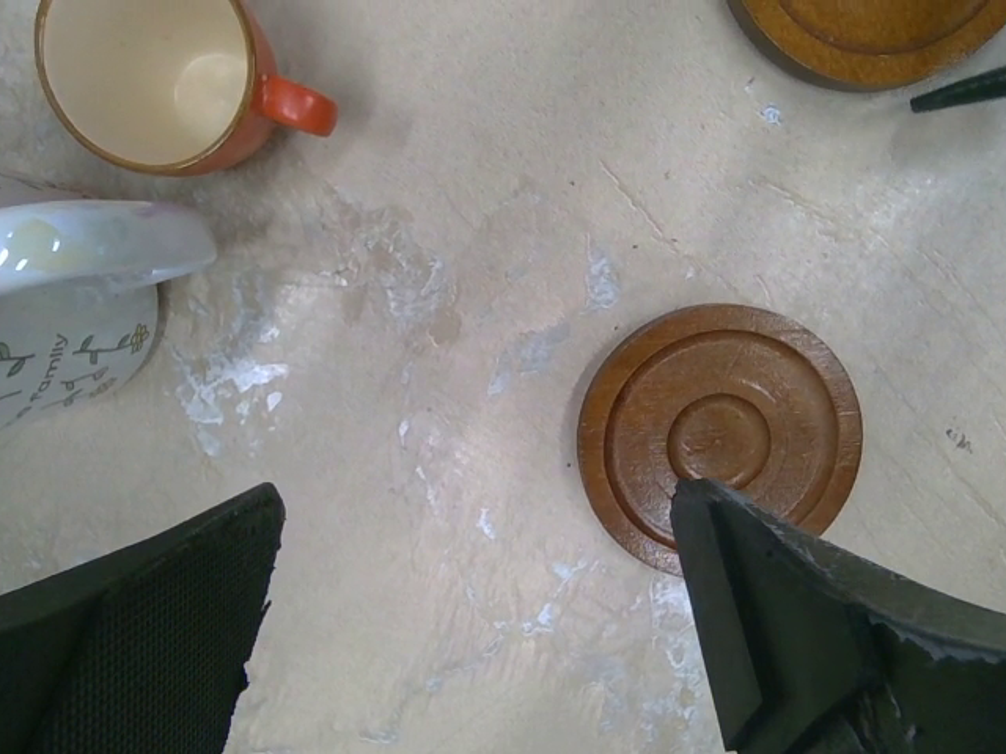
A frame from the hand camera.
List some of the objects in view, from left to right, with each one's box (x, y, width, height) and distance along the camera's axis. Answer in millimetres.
small orange cup: [36, 0, 302, 176]; 239 mm
brown wooden coaster: [578, 305, 285, 270]; 260 mm

